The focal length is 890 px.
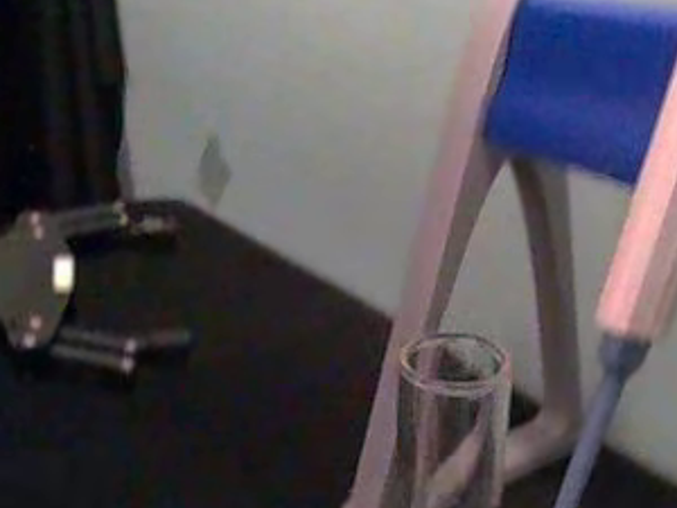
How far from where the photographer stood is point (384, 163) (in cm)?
67.1

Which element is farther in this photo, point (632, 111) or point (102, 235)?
point (102, 235)

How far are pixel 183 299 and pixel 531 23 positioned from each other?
422mm

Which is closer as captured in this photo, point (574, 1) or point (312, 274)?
point (574, 1)

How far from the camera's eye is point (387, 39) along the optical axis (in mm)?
636

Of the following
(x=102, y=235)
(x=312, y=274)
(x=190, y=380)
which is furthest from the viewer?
(x=312, y=274)

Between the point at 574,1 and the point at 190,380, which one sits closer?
the point at 574,1

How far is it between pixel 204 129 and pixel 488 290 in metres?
0.403

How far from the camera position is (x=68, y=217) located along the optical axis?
1.493 feet

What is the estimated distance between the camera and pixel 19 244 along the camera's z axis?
1.407 ft

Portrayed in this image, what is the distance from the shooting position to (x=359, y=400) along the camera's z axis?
58.0 cm

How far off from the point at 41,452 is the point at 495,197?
0.318m

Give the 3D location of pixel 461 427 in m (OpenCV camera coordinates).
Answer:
(0.017, 0.024, 0.122)

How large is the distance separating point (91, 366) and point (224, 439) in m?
0.158

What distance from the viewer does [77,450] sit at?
52.0 centimetres

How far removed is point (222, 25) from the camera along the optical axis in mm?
820

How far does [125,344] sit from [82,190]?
68.4 centimetres

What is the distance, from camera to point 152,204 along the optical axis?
95.3cm

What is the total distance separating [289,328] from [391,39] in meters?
0.226

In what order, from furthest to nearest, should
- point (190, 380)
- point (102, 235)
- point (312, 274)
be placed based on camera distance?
point (312, 274) → point (190, 380) → point (102, 235)

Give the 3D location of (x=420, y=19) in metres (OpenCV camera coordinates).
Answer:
(0.056, -0.158, 0.602)

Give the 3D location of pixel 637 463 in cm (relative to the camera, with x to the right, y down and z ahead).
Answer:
(17.6, 12.4, 51.0)

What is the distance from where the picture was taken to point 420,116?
2.050ft
